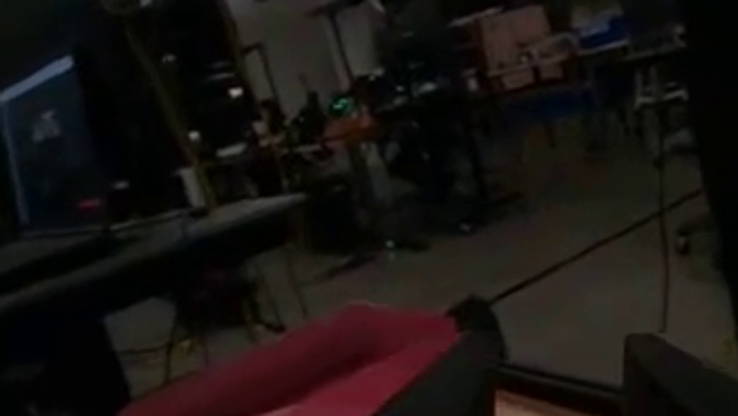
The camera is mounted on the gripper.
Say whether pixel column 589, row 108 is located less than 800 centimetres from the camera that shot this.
Yes
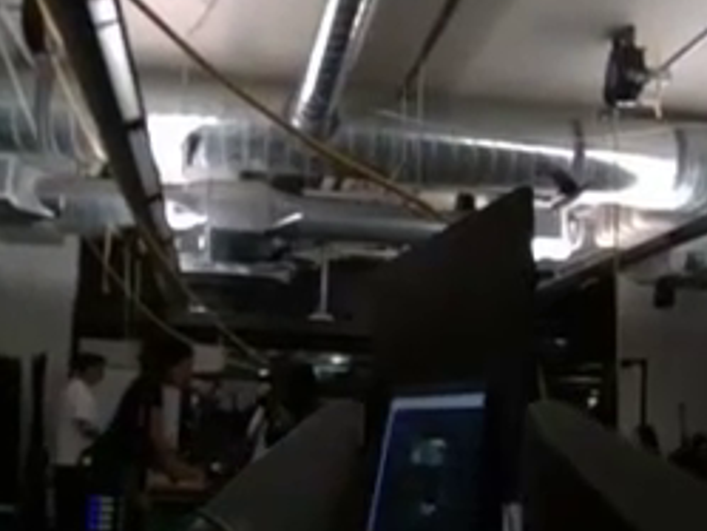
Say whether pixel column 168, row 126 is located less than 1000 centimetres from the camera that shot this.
Yes
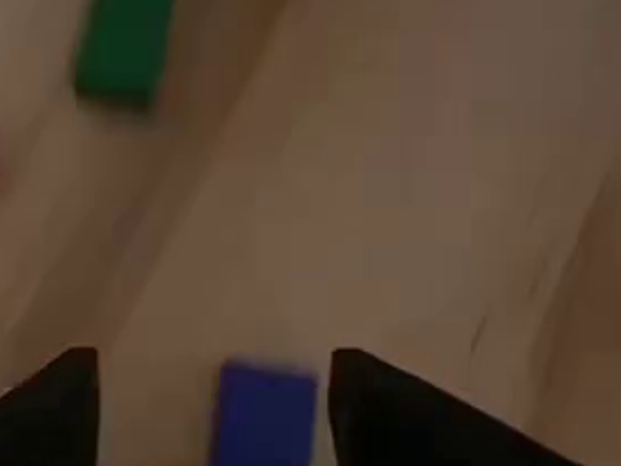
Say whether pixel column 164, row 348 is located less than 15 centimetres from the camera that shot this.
No
